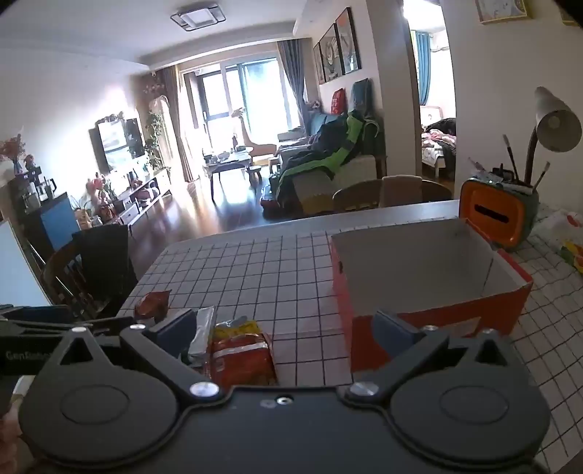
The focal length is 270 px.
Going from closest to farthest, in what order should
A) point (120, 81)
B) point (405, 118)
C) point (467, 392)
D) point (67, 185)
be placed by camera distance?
point (467, 392) < point (405, 118) < point (67, 185) < point (120, 81)

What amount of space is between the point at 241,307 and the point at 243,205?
9.669 ft

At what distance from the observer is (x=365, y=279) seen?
495mm

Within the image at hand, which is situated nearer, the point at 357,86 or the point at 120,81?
the point at 357,86

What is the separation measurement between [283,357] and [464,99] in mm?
1319

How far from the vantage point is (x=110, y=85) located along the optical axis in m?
2.79

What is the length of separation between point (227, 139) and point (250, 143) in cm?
41.6

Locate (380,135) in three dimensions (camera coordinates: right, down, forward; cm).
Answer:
(78.9, -94.5, 201.8)

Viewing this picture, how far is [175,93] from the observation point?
12.970 feet

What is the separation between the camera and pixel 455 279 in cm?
44.3

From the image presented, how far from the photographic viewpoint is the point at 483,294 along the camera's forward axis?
1.262 ft

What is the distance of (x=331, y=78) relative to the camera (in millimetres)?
3089

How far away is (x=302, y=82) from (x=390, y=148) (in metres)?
2.88

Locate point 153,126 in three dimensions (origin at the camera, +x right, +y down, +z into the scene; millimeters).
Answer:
(-2233, -2065, 3831)

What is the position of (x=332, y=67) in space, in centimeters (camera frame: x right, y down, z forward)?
(59.4, -234.3, 289.0)

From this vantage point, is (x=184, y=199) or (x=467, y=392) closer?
(x=467, y=392)

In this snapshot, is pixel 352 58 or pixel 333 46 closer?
pixel 352 58

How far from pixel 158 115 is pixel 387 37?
3.79m

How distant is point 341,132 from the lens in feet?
6.76

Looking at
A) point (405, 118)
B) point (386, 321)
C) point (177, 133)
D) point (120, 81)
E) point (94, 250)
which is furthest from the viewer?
point (177, 133)

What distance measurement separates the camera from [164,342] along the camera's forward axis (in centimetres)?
8.9

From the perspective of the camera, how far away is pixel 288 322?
444 mm

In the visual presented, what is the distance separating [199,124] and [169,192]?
54.27 inches
